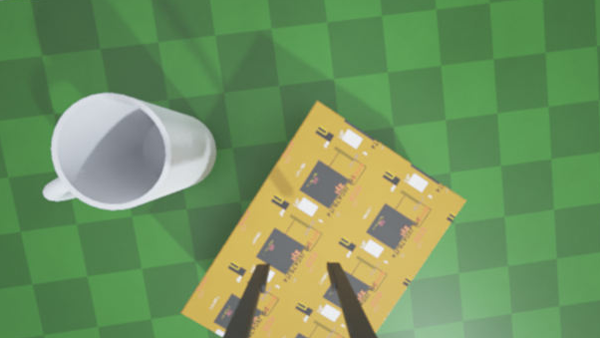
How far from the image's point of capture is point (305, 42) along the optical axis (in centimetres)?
22.5

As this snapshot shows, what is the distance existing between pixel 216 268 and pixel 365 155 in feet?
0.43

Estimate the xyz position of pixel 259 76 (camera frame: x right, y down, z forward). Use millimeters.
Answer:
(-36, -83, 226)

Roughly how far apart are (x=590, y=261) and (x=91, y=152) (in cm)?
44.6

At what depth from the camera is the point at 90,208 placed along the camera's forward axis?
0.758ft

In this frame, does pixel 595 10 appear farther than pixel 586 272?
No

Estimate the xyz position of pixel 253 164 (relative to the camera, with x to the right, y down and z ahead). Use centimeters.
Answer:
(-4.2, -0.5, 23.2)

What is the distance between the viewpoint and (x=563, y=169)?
0.24 meters

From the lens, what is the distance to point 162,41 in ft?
0.73

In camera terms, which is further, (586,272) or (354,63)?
(586,272)

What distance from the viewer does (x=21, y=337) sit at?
0.24 meters

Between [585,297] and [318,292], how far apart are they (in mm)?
285

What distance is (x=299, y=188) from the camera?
0.582ft

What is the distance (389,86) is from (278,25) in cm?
11.3

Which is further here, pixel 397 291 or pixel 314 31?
pixel 314 31

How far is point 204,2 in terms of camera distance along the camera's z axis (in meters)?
0.22

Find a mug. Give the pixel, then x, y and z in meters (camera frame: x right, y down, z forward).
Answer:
(127, 152), at (-0.137, -0.013, 0.203)

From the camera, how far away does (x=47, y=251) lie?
233mm

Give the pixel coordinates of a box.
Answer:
(319, 223)
